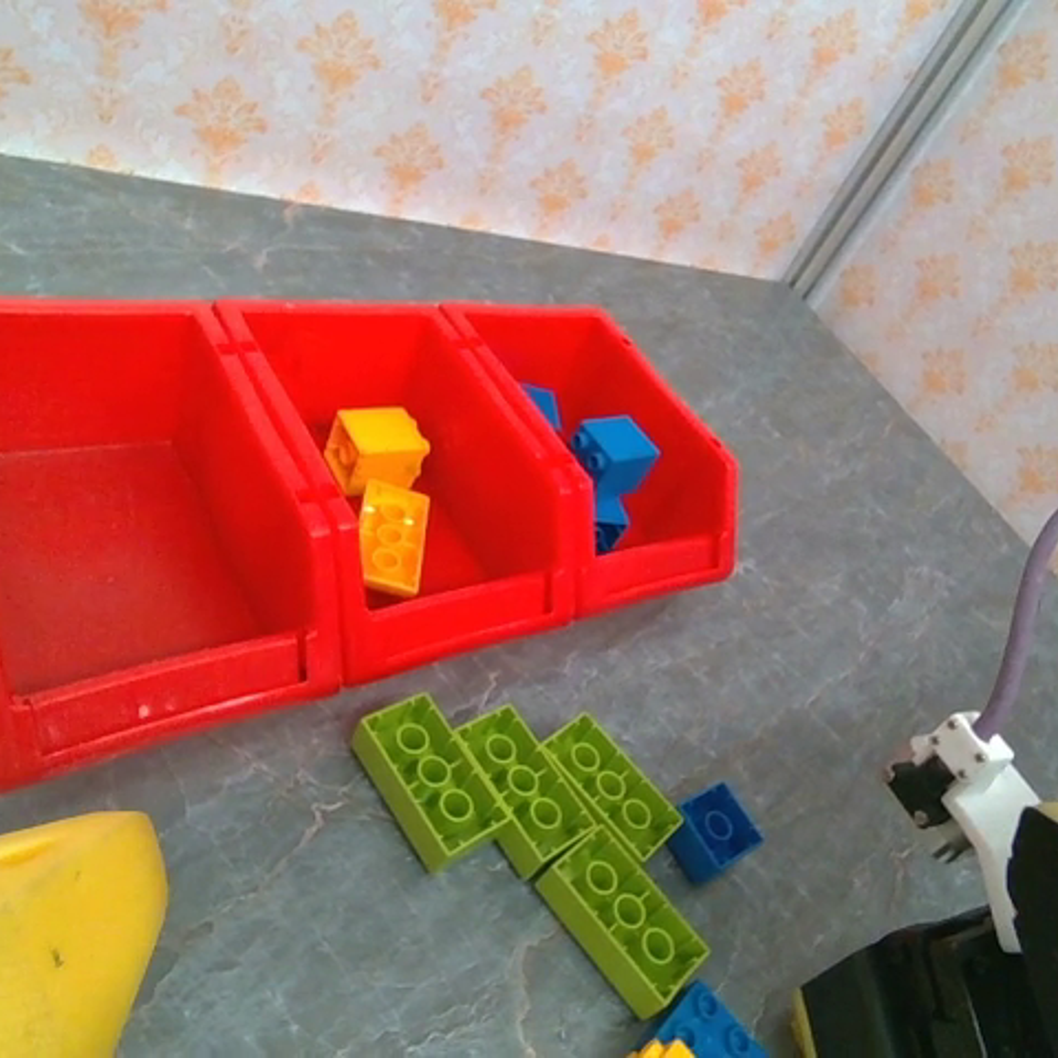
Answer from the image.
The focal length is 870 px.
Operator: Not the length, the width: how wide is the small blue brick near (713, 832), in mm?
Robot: 37 mm
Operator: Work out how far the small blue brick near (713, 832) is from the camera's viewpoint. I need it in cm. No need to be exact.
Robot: 38 cm
